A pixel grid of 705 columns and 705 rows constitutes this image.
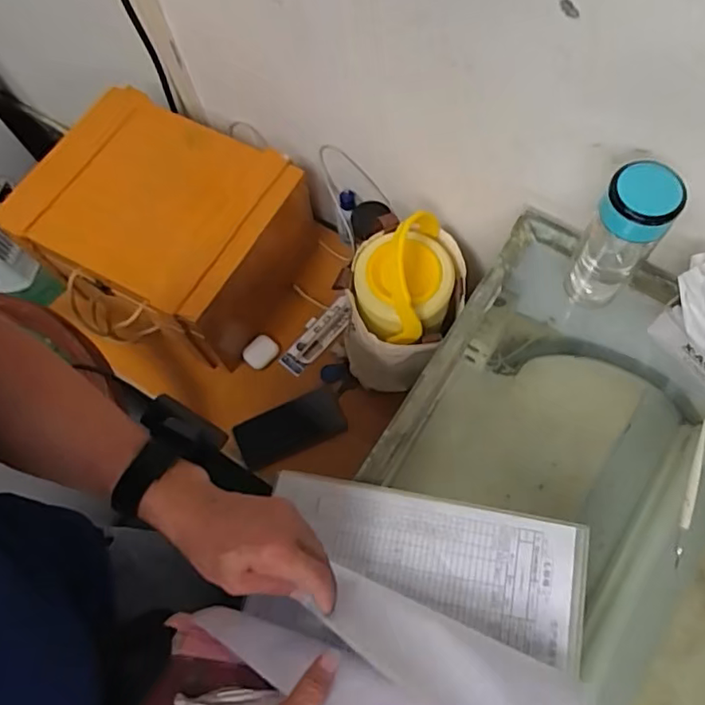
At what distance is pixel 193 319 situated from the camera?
776 millimetres

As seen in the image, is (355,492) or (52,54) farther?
(52,54)

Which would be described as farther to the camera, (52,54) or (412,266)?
(52,54)

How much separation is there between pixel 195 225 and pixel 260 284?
14.5 cm

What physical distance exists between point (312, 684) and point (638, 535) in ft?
1.564

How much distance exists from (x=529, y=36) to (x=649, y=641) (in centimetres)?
66.9

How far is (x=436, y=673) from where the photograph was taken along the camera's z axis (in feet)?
1.381

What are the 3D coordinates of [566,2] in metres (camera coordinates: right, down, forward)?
(0.180, -0.292, 0.469)

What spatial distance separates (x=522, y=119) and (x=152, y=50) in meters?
0.638

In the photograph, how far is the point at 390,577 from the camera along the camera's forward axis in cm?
51.7

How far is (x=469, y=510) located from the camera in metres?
0.532

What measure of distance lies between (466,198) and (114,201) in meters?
0.523

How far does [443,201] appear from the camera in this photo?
0.763m

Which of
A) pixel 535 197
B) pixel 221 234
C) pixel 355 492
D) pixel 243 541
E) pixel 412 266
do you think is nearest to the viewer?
pixel 243 541

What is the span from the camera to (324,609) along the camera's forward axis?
1.449 feet

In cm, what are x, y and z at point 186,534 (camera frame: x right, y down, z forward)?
(-12.5, 13.9, 43.2)

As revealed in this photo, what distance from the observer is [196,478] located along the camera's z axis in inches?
18.30

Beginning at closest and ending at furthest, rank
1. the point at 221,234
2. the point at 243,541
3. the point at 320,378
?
1. the point at 243,541
2. the point at 221,234
3. the point at 320,378

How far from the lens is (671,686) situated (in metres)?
0.650

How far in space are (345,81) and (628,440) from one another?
61.4 centimetres

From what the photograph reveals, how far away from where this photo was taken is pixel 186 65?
91.1 centimetres

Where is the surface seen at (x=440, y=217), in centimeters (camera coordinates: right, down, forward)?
(12.6, -19.0, 79.5)
